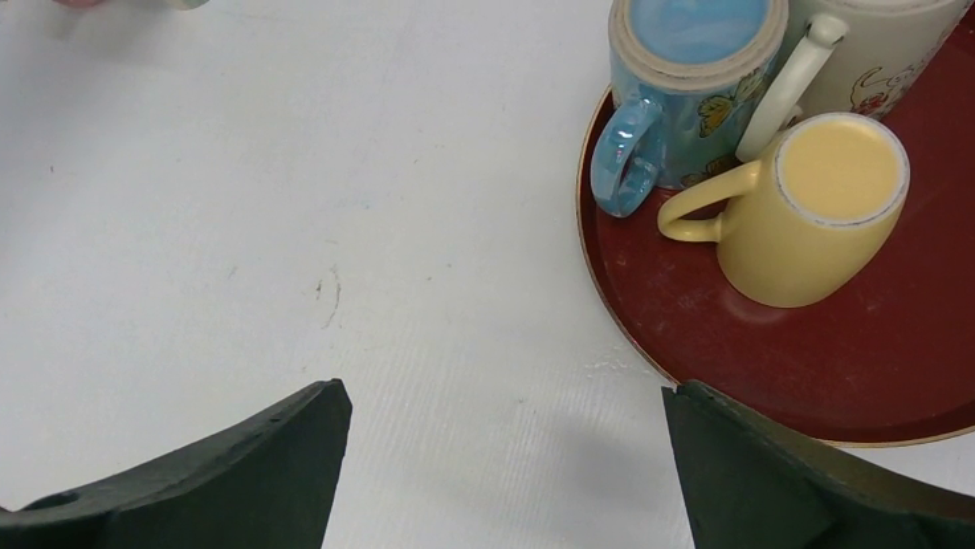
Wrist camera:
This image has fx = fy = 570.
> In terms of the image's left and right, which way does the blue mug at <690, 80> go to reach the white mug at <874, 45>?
right
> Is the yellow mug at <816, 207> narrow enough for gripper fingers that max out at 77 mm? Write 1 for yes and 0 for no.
0
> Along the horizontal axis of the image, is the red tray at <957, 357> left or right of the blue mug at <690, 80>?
right
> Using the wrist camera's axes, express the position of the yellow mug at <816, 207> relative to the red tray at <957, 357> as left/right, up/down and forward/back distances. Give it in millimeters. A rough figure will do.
118 left, then 72 up, then 66 back
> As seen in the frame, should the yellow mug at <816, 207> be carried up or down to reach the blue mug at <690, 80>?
up
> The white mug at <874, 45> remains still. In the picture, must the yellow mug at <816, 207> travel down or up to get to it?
up
